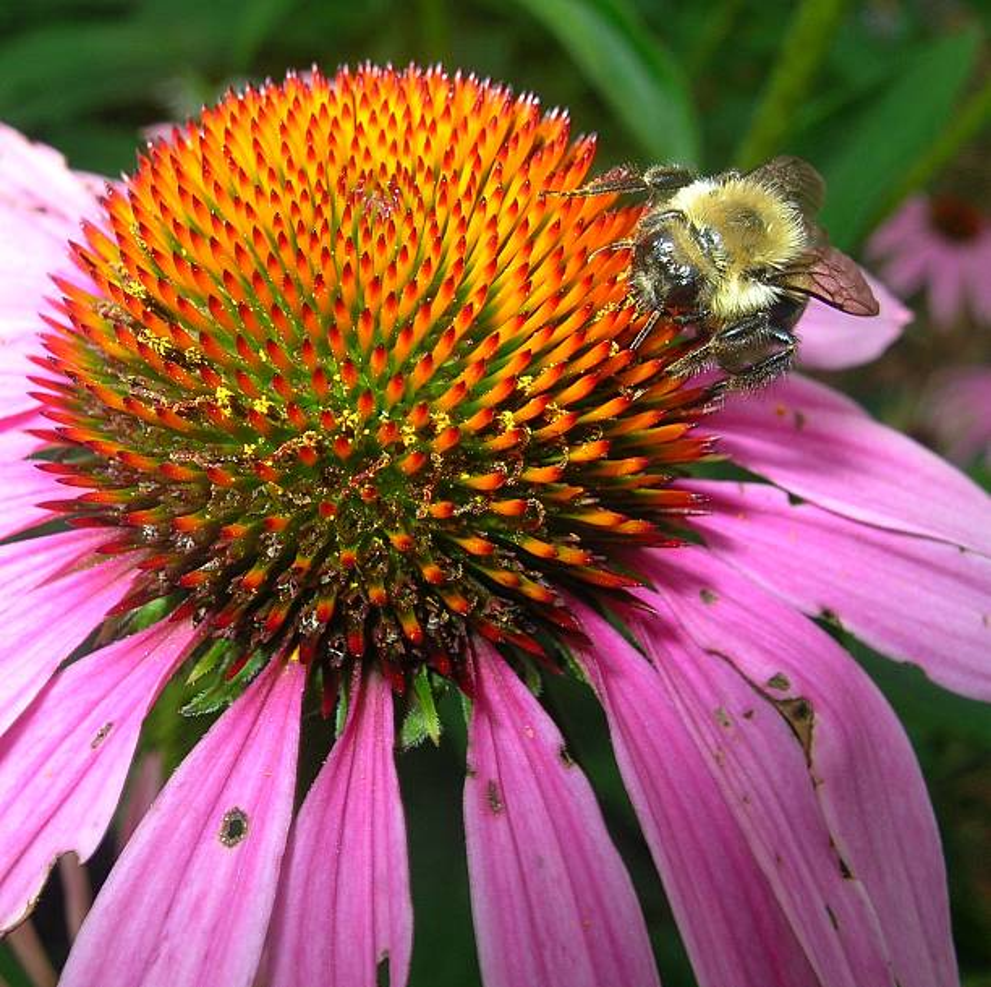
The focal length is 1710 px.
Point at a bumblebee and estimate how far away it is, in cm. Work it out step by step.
Pixel: (734, 261)
Edges: (591, 183), (876, 313)
Span in the image = √((876 − 591)² + (313 − 183)²) = 313 px
True span ≈ 1.6 cm
Distance = focal length × true span ÷ span in the image = 1710 × 1.6 ÷ 313 = 8.7 cm
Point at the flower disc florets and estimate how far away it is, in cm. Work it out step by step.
Pixel: (365, 375)
Edges: (63, 287), (695, 457)
Span in the image = √((695 − 63)² + (457 − 287)²) = 654 px
True span ≈ 3.2 cm
Distance = focal length × true span ÷ span in the image = 1710 × 3.2 ÷ 654 = 8.4 cm
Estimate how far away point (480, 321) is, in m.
0.085
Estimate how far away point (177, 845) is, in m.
0.075
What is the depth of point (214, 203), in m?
0.089
